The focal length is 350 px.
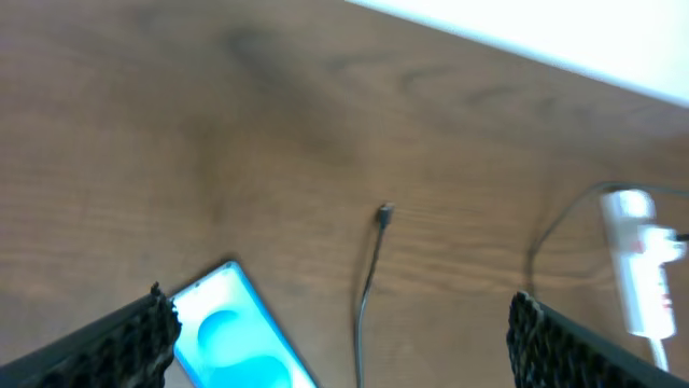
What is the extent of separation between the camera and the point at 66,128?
0.933 ft

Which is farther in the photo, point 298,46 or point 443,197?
point 443,197

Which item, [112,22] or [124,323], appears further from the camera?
[112,22]

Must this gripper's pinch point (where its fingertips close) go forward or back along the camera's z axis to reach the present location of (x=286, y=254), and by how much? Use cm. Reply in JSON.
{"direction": "forward", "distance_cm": 23.5}

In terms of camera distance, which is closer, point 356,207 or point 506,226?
point 356,207

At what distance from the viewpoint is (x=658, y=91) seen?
64.6 centimetres

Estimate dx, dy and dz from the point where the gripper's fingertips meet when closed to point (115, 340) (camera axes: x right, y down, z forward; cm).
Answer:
(-4.6, -0.4, -2.5)

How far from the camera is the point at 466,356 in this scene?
1.243 feet

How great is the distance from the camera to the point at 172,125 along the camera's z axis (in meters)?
0.317

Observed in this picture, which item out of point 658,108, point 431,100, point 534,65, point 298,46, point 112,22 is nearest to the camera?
point 112,22

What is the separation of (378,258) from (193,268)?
17.7 centimetres

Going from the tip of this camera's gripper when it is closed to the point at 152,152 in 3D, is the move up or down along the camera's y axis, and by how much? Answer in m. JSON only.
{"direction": "up", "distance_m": 0.070}

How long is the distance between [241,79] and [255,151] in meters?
0.077

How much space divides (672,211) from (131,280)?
79.9cm

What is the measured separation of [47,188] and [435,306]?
369 millimetres

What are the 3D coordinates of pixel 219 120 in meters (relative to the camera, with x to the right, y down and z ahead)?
(-0.123, -0.071, 0.333)

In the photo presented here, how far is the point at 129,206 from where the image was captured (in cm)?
29.0

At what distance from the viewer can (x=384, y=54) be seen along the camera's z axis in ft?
1.408

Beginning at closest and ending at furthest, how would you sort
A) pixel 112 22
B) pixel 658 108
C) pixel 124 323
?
pixel 124 323 < pixel 112 22 < pixel 658 108

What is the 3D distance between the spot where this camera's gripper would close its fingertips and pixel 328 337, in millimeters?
254

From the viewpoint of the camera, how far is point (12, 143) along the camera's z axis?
10.57 inches

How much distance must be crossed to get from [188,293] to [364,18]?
363 mm

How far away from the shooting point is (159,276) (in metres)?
0.286

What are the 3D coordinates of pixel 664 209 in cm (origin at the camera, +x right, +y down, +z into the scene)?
(54.0, 2.6, 58.9)

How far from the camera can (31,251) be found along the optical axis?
259 millimetres

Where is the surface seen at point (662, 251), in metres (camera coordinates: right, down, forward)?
(0.422, 0.077, 0.463)

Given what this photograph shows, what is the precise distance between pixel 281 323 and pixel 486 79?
0.415m
